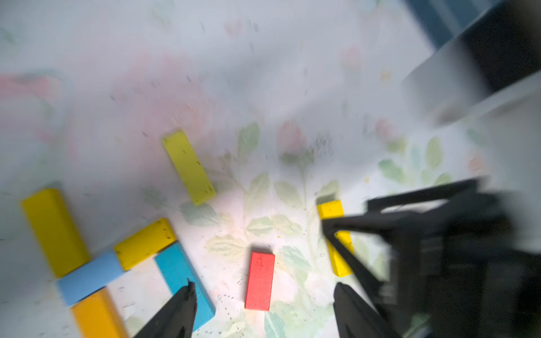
Which is the far one, the spot at (184, 289) or the spot at (204, 43)?
The spot at (204, 43)
So how far away from us is the spot at (258, 62) in this picture?
About 0.279m
In this picture, how far from the camera is the spot at (362, 189)?
About 0.276m
